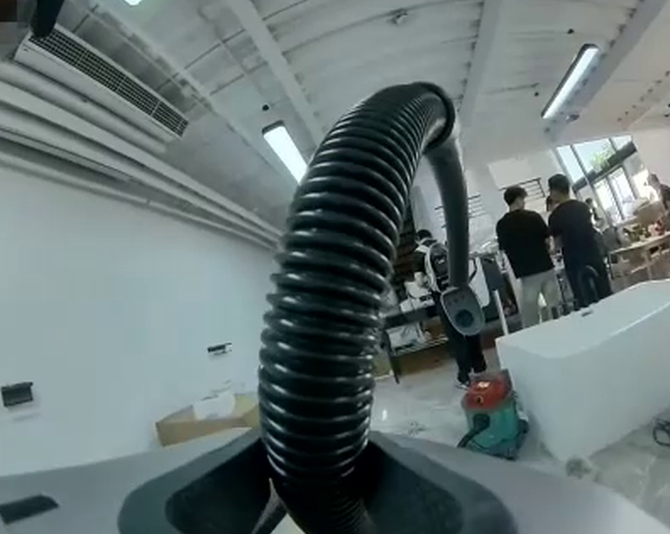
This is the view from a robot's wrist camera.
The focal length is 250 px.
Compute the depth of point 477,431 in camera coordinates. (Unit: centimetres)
105.7
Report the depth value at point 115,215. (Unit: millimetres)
1770
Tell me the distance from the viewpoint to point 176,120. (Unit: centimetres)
159.9
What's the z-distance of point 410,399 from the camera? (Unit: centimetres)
233.4
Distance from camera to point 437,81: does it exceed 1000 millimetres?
Yes.
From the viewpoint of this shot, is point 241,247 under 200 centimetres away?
No.
